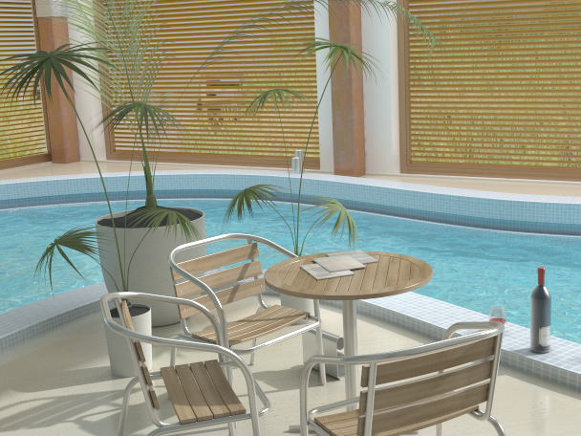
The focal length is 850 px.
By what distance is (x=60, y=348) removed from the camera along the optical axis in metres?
4.93

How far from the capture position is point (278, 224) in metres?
9.31

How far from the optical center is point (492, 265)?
23.6 feet

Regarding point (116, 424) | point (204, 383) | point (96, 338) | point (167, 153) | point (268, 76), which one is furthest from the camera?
point (167, 153)

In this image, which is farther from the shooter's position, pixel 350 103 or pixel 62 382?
pixel 350 103

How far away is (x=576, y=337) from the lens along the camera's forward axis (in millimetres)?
5358

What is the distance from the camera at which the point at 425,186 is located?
30.4 ft

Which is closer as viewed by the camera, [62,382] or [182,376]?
[182,376]

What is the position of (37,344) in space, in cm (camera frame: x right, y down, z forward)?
(-146, 73, 502)

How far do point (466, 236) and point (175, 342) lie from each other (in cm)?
580

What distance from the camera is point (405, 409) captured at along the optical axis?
2713mm

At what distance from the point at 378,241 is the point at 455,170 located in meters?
2.57

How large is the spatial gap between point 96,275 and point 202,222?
2617 millimetres

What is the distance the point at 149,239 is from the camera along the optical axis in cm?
497

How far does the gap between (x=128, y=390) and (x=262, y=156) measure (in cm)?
885

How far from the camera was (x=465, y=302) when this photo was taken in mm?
6214

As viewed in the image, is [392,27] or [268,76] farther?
[268,76]

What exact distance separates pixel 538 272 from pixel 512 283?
253cm

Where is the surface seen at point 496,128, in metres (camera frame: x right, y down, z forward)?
(4.31, -1.87, 17.52)

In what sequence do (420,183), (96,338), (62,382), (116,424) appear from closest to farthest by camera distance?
(116,424), (62,382), (96,338), (420,183)

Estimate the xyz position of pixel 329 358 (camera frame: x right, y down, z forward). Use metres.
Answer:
(0.12, 0.45, 2.71)

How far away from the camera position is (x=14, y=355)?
15.9ft

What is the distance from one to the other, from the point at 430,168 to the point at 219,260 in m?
6.81
